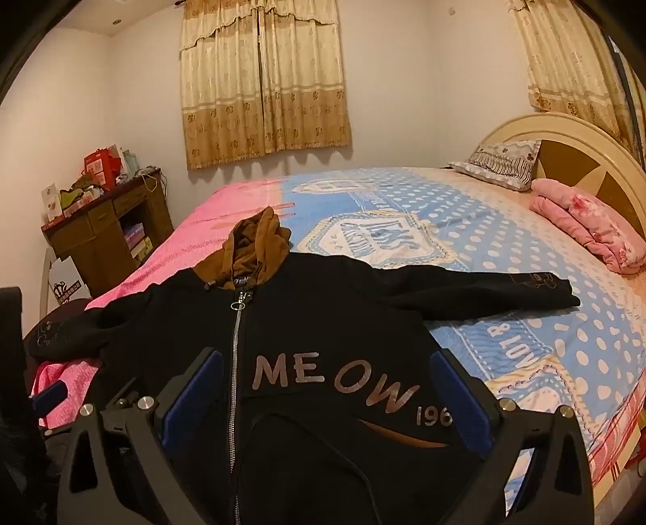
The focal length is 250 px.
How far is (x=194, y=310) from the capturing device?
34.3cm

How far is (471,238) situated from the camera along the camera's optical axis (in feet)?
1.687

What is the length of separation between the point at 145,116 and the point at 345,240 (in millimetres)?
2286

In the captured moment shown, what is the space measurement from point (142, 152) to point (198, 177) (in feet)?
2.154

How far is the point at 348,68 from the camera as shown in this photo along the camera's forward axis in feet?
4.786

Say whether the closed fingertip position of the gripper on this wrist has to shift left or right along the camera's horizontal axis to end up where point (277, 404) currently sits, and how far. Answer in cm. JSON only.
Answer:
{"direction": "left", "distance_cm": 5.1}

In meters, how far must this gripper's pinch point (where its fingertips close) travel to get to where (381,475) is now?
0.138

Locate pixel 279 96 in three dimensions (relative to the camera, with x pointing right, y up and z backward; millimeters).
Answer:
(-367, 1426, -1534)

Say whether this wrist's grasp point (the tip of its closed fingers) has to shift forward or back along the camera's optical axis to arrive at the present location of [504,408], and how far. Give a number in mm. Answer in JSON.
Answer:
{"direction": "back", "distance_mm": 71}

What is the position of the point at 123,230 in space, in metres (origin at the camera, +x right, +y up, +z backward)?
(-1.506, 0.358, -1.357)

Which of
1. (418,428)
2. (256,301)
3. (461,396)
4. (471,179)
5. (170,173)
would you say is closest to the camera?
(461,396)

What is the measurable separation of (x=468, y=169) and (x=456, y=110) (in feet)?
2.812

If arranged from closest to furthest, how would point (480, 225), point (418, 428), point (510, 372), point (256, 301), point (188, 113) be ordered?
point (418, 428) → point (510, 372) → point (256, 301) → point (480, 225) → point (188, 113)

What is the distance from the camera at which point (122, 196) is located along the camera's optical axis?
3.993 ft

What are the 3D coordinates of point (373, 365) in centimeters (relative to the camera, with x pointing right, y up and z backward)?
(5.1, -9.5, -25.5)

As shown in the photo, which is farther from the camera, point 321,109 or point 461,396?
point 321,109

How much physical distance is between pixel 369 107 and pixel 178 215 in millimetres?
1942

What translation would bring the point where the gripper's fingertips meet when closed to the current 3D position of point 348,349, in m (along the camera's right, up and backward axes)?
(0.025, -0.045, -0.150)

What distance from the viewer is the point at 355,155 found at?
6.255 ft

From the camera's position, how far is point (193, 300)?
36.6cm

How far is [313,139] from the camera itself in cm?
176.7

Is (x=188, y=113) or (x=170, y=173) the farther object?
(x=170, y=173)

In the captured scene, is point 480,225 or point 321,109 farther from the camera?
point 321,109

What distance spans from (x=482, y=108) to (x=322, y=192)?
147.2 cm

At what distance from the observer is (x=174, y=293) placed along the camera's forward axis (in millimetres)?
371

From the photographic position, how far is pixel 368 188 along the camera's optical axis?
920mm

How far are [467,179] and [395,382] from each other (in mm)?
1273
